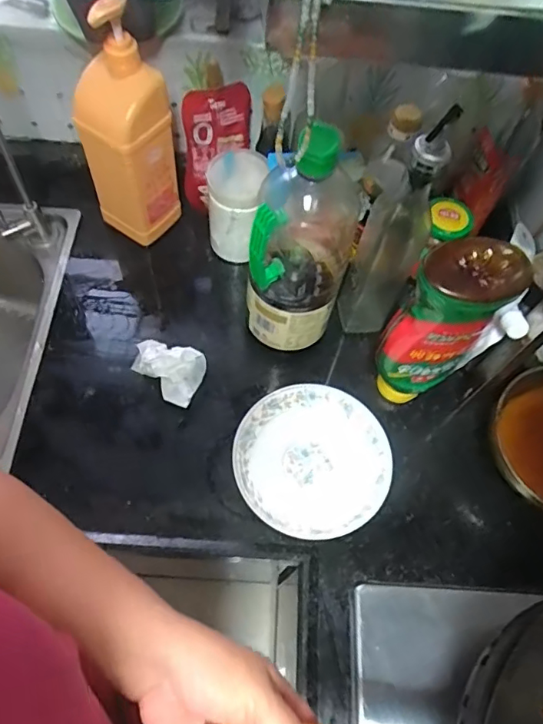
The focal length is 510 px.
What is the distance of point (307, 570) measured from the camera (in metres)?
0.538

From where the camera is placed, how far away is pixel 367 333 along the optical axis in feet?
2.250

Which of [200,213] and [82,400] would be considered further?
[200,213]

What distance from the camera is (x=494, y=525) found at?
1.910 ft

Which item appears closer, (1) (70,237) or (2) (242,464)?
(2) (242,464)

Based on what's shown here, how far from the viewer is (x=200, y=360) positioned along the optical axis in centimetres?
62.4

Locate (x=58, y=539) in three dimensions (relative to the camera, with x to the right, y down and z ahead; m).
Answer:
(-0.142, 0.119, 0.333)

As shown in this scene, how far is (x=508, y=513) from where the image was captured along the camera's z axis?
588 mm

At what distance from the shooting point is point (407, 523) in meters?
0.569

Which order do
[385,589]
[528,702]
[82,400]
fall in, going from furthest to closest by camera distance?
[82,400]
[385,589]
[528,702]

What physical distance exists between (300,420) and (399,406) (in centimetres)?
13.3

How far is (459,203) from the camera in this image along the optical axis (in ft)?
2.165

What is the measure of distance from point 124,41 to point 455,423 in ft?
1.853

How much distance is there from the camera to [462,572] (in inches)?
21.87

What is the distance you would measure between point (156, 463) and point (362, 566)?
0.844 feet

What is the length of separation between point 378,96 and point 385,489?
0.480 meters

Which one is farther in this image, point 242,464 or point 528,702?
point 242,464

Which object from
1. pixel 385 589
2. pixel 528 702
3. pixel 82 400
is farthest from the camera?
pixel 82 400

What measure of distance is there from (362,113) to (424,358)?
1.119 feet

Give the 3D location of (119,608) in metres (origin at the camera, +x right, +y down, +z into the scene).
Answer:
(-0.095, 0.153, 0.309)

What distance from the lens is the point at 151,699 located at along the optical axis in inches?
11.59

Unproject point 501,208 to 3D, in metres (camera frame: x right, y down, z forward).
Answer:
(0.301, -0.200, 0.690)

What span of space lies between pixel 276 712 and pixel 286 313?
37.8cm
